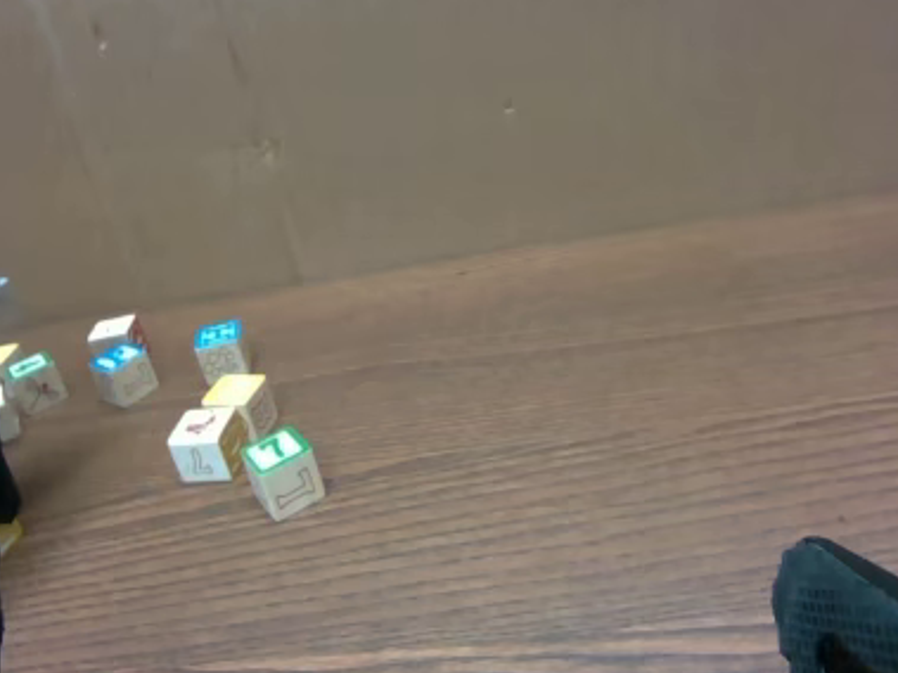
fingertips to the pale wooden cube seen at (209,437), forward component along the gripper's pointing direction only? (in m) 0.273m or so.
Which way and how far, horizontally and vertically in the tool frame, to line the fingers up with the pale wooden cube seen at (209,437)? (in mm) The alignment correction needed for the pale wooden cube seen at (209,437) in the gripper's own frame is 110mm to the left and 172mm down.
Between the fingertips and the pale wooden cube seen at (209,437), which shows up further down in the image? The fingertips are further down in the image.
